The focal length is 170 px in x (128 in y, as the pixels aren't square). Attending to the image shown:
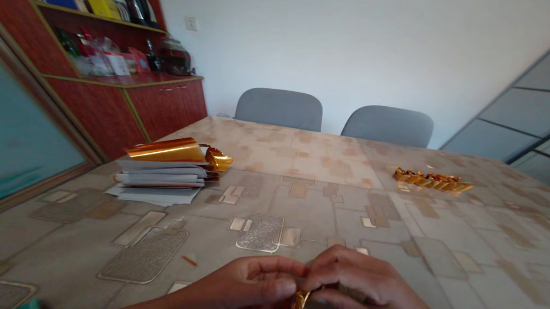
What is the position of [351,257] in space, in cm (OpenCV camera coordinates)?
(7.7, 13.8, 15.8)

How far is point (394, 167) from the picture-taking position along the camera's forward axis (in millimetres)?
508

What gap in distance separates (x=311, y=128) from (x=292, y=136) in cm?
18.2

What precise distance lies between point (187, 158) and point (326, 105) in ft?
4.56

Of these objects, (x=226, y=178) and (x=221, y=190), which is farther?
(x=226, y=178)

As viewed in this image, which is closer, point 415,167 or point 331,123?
point 415,167

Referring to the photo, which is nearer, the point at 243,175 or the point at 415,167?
the point at 243,175

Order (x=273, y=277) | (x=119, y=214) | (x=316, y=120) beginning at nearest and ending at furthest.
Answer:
(x=273, y=277)
(x=119, y=214)
(x=316, y=120)

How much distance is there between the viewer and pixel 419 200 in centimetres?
38.0

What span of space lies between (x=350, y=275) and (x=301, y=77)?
154.4 cm

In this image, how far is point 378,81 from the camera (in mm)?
1385

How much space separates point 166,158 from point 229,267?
0.932 ft

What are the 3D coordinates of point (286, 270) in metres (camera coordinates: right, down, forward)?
(0.014, 0.182, 0.193)

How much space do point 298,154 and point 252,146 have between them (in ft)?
0.49

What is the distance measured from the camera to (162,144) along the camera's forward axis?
1.200 ft

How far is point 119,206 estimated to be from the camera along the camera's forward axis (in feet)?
1.02

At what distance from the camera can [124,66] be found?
1227 millimetres

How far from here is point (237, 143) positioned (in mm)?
561

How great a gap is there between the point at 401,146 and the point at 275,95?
62.6cm

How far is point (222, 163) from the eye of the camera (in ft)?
1.35

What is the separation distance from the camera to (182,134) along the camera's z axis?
59.2cm

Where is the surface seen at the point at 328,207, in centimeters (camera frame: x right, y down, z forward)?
(11.0, 14.5, 33.6)

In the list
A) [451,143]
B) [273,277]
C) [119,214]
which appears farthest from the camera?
[451,143]
